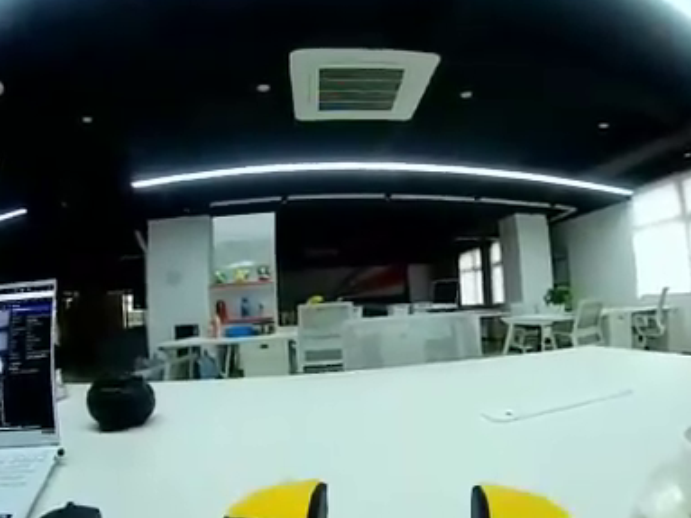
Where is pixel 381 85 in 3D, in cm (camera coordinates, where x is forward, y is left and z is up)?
(252.5, -22.5, 124.7)

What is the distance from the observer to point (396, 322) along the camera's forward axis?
1.225 m

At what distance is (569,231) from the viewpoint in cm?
599.8

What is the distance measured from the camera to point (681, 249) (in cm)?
371.7

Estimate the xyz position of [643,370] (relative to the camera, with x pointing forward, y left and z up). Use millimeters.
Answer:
(645, -675, -234)

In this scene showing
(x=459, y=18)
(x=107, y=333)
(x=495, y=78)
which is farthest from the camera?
(x=107, y=333)

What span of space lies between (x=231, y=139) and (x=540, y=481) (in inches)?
141.76

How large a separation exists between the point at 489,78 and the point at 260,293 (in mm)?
3081

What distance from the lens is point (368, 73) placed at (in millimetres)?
2368

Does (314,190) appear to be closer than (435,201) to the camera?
Yes

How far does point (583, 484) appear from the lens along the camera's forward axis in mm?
256

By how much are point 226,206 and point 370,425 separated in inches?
210.82

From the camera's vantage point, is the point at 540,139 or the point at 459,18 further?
the point at 540,139

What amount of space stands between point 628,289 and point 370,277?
404.4 cm

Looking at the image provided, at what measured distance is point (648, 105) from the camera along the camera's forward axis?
2415 millimetres

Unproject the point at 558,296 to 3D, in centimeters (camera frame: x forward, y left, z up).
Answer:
(443.6, -278.4, -43.6)

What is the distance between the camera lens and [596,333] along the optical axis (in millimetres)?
3407

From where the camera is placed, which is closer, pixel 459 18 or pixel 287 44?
pixel 459 18

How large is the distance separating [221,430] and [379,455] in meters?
0.281

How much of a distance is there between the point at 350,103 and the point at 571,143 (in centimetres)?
241.1

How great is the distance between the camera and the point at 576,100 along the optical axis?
262.0 centimetres

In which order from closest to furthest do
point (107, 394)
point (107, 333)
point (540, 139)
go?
point (107, 394)
point (540, 139)
point (107, 333)

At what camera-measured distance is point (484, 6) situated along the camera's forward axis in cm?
178.4
